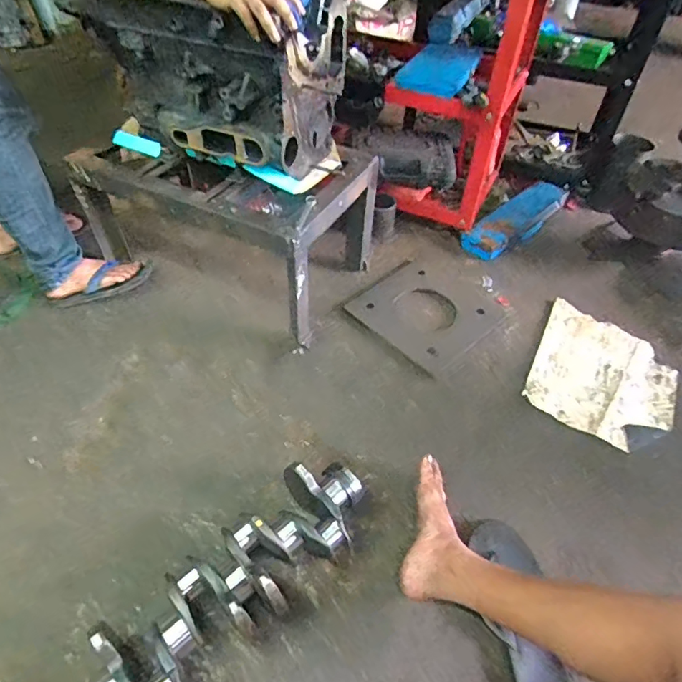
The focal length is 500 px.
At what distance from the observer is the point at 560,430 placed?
1.09 meters

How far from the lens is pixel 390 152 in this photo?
1459mm

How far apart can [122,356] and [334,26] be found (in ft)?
2.80

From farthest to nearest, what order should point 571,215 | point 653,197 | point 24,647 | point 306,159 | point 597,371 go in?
point 571,215 → point 653,197 → point 597,371 → point 306,159 → point 24,647

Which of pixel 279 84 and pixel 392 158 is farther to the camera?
pixel 392 158

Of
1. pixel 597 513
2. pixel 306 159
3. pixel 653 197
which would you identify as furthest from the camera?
pixel 653 197

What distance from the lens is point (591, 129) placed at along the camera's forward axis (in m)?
1.81

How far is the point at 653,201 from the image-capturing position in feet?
4.48

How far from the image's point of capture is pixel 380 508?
37.32 inches

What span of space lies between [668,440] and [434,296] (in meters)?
0.63

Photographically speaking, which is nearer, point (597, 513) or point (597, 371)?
point (597, 513)

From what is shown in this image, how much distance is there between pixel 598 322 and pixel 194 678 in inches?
48.00

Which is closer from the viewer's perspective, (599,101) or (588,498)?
(588,498)

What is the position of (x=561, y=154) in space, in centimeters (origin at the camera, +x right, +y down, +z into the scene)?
(83.0, -70.3, 187.6)

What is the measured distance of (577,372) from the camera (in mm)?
1222

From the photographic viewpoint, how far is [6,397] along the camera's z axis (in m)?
1.09

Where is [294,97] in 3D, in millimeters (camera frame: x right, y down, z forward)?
(-90, -465, 951)

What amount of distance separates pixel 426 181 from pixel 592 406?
2.554 ft

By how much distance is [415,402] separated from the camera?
1.11 m

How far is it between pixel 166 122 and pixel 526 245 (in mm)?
1099

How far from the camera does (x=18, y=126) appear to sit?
1.03m

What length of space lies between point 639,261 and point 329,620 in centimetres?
130.7

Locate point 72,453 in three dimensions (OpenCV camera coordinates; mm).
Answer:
(-534, 223, 990)
